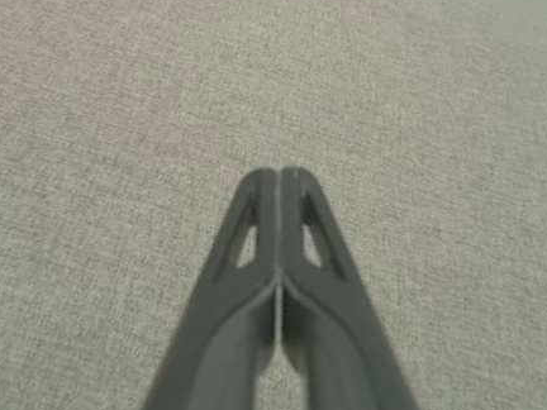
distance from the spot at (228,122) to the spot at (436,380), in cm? 11.2 cm
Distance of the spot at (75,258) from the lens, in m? 0.176 m
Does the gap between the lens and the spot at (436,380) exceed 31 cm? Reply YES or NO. NO
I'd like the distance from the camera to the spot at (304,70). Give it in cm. 25.7 cm
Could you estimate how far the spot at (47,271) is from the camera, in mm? 171 mm
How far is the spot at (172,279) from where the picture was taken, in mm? 181 mm
